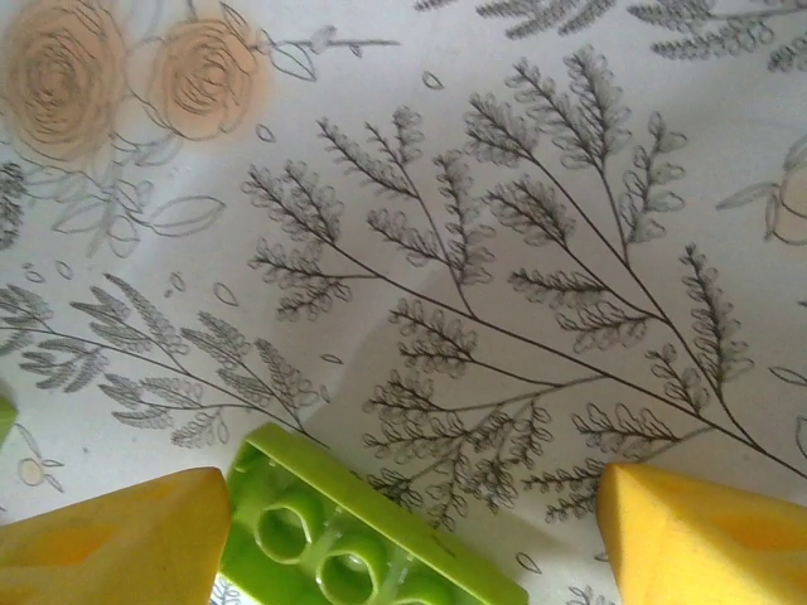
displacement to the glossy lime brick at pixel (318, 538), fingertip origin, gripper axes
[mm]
19 to the left, 15 down, 1 forward
